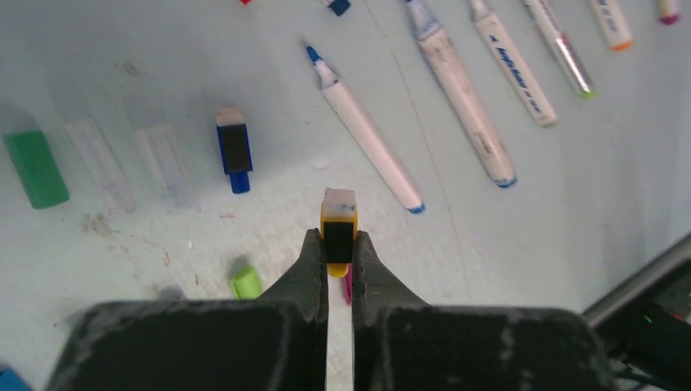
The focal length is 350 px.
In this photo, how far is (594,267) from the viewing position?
12.41 inches

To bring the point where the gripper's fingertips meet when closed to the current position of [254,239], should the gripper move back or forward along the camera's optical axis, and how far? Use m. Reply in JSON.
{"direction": "forward", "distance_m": 0.037}

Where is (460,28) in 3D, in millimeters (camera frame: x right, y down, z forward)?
(64, -95, 197)

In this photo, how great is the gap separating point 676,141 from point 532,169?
0.172 m

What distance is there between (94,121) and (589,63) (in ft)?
0.982

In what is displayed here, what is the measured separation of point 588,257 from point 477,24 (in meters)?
0.233

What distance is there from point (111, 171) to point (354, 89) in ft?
0.397

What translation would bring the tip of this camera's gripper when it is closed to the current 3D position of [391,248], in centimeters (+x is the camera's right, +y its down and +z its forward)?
(3.0, 1.5, 7.3)

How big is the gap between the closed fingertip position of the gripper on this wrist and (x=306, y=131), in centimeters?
6.3

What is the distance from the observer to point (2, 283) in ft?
0.490

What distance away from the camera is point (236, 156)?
160 millimetres

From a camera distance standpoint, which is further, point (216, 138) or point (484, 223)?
point (484, 223)

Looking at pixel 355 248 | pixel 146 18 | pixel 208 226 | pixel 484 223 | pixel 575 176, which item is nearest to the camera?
pixel 355 248

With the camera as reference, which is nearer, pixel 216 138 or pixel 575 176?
pixel 216 138

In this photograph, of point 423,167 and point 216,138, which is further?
point 423,167

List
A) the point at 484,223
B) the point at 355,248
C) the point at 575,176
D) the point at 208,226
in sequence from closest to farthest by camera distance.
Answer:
the point at 355,248
the point at 208,226
the point at 484,223
the point at 575,176

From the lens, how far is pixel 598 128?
0.870 feet

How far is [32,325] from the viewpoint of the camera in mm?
158

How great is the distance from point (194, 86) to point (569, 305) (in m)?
0.349

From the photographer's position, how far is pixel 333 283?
0.089 metres

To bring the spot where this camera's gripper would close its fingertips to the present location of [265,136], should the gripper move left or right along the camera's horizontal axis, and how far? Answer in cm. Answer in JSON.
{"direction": "left", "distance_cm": 3.9}

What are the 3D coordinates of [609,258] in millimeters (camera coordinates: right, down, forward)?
(241, 58, 320)

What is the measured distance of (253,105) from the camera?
6.61 inches

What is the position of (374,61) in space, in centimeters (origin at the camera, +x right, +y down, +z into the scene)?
(1.4, -7.1, 18.4)

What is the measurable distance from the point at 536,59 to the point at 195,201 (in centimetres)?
22.3

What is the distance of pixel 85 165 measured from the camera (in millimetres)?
149

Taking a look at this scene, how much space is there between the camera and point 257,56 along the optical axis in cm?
16.3
